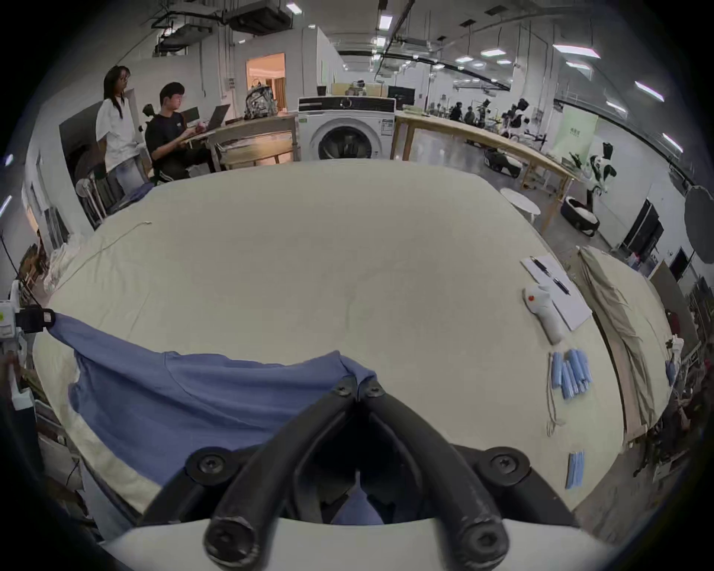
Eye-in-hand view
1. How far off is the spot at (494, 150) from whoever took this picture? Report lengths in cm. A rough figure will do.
Around 279cm.
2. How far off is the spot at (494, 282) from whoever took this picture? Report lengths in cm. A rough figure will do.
Around 37cm.
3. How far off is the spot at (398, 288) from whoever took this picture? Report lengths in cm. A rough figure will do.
Around 35cm.
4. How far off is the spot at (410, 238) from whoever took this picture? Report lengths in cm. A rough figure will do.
Around 43cm.
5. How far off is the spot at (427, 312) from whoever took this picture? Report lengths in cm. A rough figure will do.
Around 32cm.
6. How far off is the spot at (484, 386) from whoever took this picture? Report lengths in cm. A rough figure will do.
Around 24cm.
